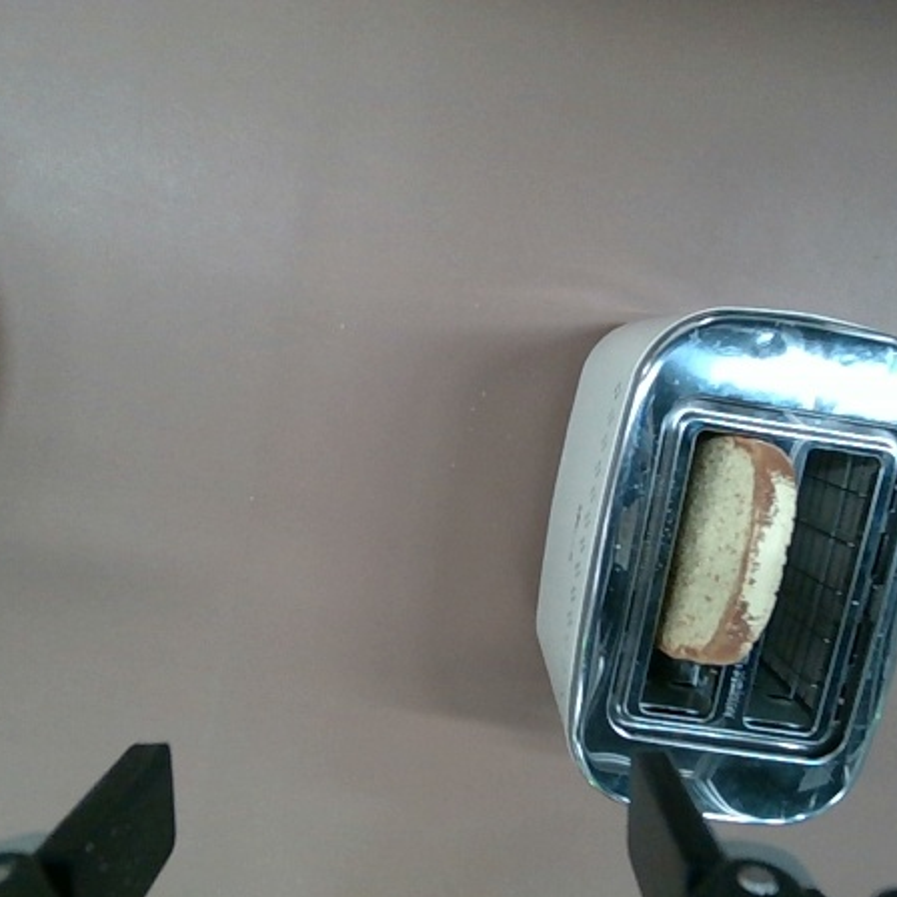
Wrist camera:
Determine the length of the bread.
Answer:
about 3.9 inches
